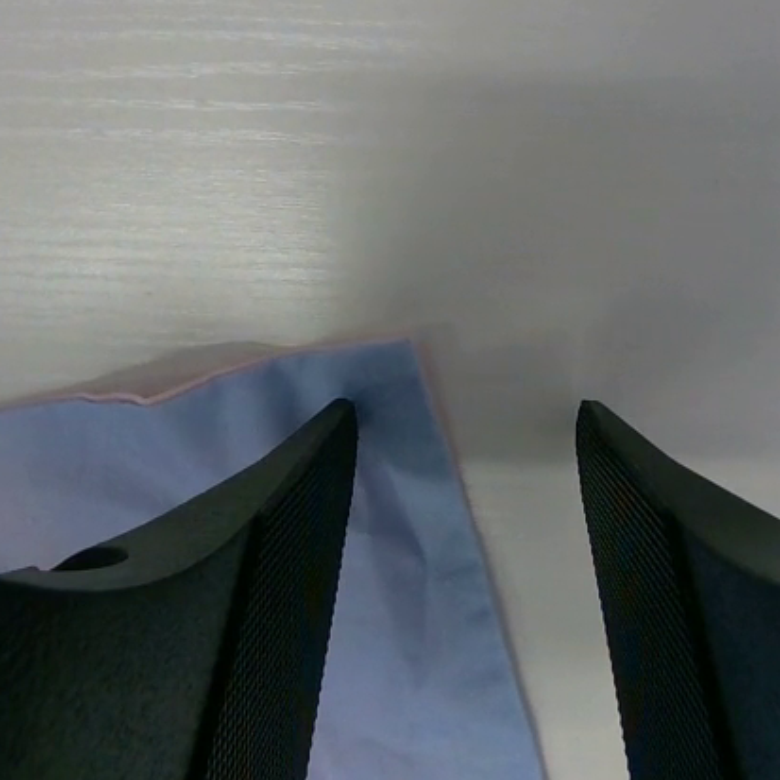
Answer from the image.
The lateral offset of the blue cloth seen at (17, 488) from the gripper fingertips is 9.3 cm to the left.
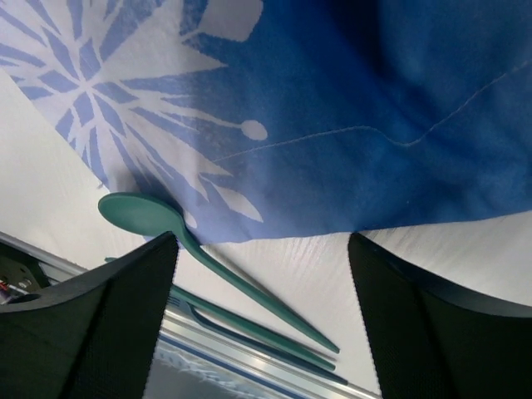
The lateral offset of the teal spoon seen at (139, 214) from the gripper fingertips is 6.6 cm to the left.
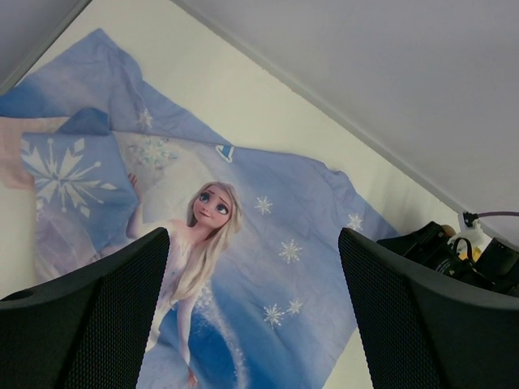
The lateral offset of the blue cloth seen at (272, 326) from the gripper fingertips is 2.5 cm to the right.
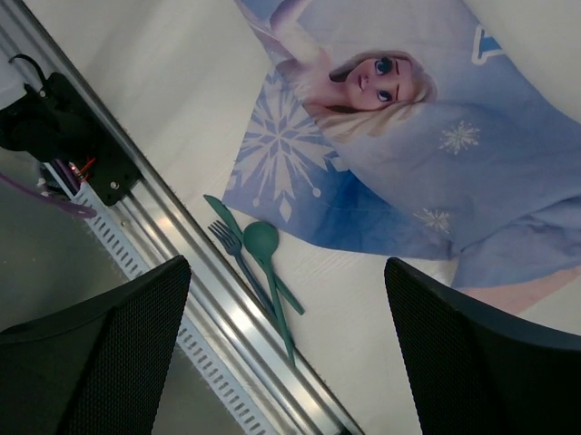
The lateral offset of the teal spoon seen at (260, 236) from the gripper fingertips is 3.4 cm to the left.
